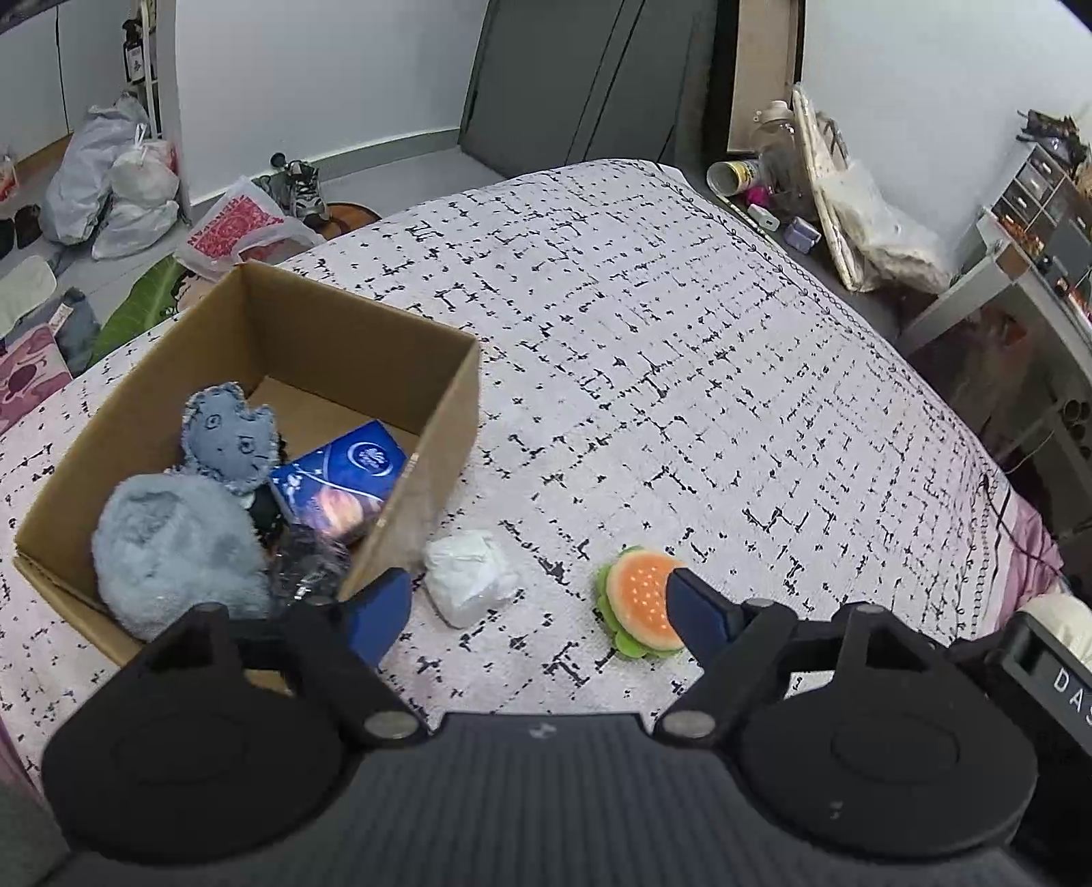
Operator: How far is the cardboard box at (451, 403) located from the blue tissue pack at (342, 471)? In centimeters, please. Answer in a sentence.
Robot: In the real scene, the cardboard box at (451, 403) and the blue tissue pack at (342, 471) are separated by 7.9 cm, point to point.
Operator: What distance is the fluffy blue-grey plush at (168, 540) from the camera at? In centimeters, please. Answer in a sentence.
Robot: Measured from the camera, the fluffy blue-grey plush at (168, 540) is 17.8 cm away.
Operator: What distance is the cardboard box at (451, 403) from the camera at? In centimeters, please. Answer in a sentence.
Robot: The range from the camera to the cardboard box at (451, 403) is 21.7 cm.
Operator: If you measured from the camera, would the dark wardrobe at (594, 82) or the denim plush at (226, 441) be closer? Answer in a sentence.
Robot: Between the denim plush at (226, 441) and the dark wardrobe at (594, 82), the nearer to the camera turns out to be the denim plush.
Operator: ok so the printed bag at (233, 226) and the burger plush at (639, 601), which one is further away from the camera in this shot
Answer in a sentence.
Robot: When the printed bag at (233, 226) and the burger plush at (639, 601) are compared by camera distance, the farther is the printed bag.
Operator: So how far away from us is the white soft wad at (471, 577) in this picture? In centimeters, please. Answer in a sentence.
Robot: From the lens, the white soft wad at (471, 577) is about 24.3 cm away.
